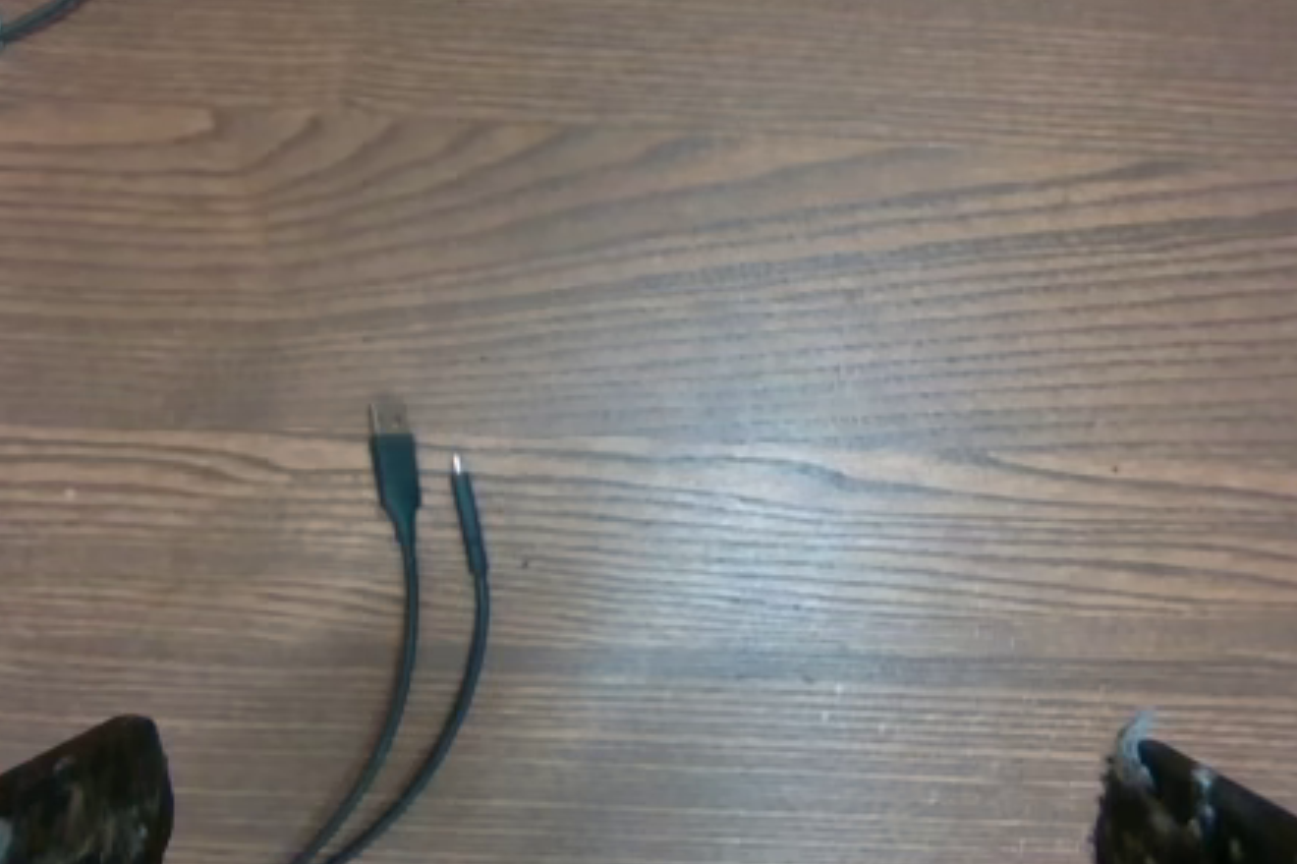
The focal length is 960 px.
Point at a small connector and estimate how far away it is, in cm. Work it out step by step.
Position in the image: (393, 443)
Edge pixels: (386, 398), (405, 544)
Size in pixels = √((405 - 386)² + (544 - 398)²) = 147 px
Real size ≈ 5.3 cm
Distance = focal length · real size / size in pixels = 960 · 5.3 / 147 = 34.6 cm
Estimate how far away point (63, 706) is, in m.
0.316
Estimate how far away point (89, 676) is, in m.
0.319
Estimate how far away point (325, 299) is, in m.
0.346
